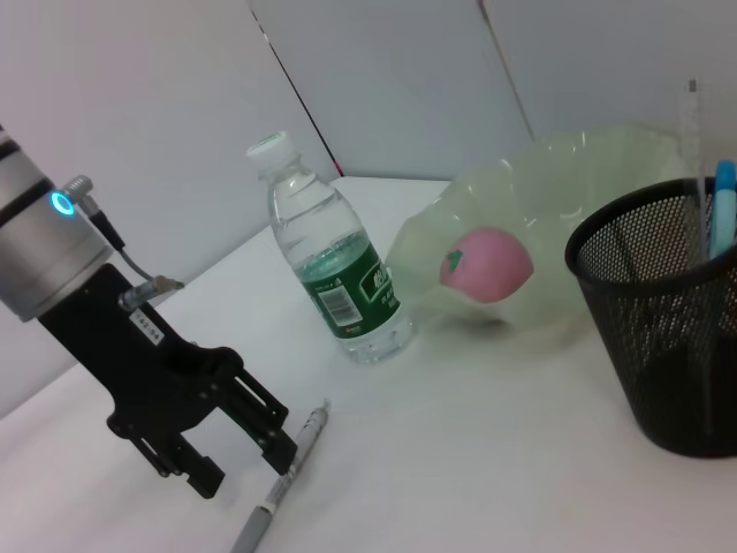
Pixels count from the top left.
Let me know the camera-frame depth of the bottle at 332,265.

48.0 centimeters

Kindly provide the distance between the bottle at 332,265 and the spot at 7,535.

35.3 centimeters

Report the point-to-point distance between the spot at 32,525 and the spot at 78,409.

16.7 centimeters

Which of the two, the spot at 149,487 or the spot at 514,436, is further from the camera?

the spot at 149,487

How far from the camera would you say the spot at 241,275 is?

81.9 centimeters

